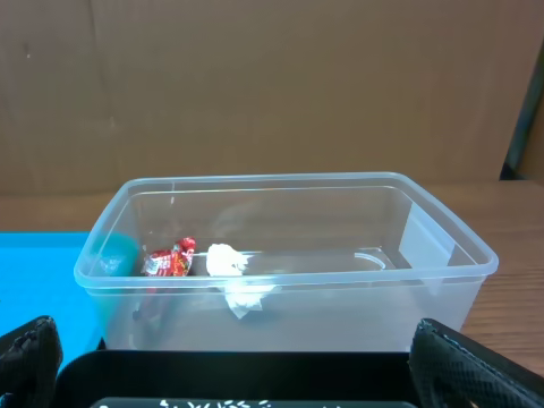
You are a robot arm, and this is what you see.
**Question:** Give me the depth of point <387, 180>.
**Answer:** 16.7 inches

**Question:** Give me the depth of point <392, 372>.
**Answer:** 10.5 inches

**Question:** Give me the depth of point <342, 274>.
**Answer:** 10.4 inches

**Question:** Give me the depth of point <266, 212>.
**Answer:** 17.0 inches

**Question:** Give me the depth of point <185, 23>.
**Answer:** 19.8 inches

